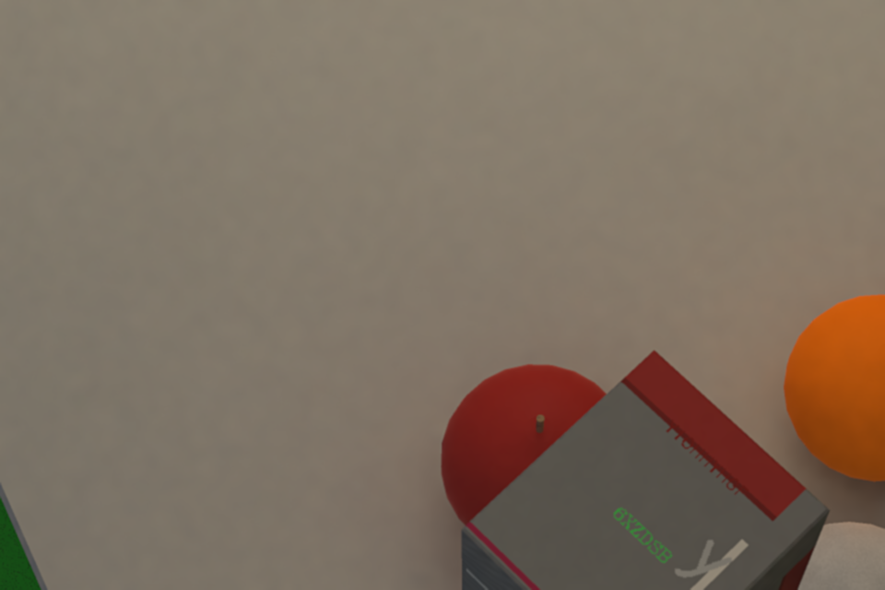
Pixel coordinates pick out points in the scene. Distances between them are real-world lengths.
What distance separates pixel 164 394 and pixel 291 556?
3.01 inches

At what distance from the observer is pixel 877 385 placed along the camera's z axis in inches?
31.96

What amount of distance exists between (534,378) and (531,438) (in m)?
0.024

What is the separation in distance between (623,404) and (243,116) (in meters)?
0.320

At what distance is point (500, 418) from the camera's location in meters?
0.807

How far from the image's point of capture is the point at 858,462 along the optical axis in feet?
2.701

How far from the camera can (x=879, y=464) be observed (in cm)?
82.2

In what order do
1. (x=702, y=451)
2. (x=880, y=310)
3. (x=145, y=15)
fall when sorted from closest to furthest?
(x=702, y=451), (x=880, y=310), (x=145, y=15)

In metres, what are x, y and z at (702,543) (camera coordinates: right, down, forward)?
(0.066, 0.063, 0.624)

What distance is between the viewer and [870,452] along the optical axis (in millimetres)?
818

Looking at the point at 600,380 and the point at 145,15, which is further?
the point at 145,15

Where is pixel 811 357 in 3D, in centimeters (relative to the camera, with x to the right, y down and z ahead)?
(12.4, 2.1, 82.6)

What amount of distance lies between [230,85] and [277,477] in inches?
6.22

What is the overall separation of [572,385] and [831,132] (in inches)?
6.62

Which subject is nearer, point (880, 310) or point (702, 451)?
point (702, 451)

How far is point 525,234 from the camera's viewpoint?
899mm

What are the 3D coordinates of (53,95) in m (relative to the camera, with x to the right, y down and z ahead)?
(-0.146, -0.075, 0.925)

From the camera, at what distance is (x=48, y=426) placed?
871 mm

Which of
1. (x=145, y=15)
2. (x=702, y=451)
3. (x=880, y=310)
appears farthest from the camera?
(x=145, y=15)

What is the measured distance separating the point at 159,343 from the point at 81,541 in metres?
0.078

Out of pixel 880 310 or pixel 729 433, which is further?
pixel 880 310

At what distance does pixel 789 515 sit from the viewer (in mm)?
626

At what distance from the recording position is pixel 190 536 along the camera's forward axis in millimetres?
853
